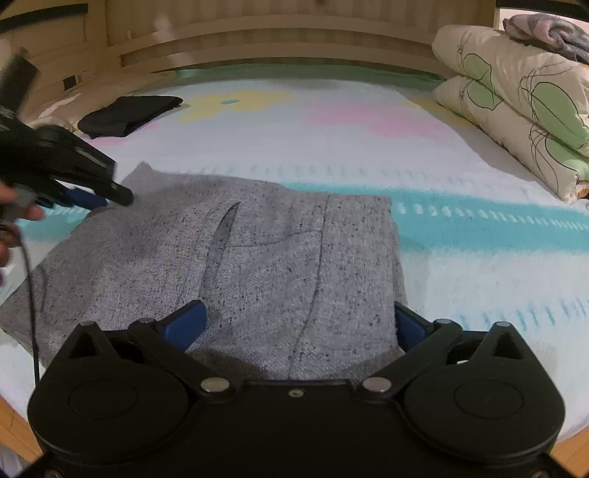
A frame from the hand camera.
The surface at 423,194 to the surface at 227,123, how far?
0.386 metres.
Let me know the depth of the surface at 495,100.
0.436 metres.
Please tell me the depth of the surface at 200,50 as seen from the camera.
0.979 metres.
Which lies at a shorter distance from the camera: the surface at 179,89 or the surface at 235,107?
The surface at 235,107.
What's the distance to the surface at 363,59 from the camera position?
1.038 metres.
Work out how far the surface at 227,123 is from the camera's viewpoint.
0.491 metres.
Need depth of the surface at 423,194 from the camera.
0.299 metres.
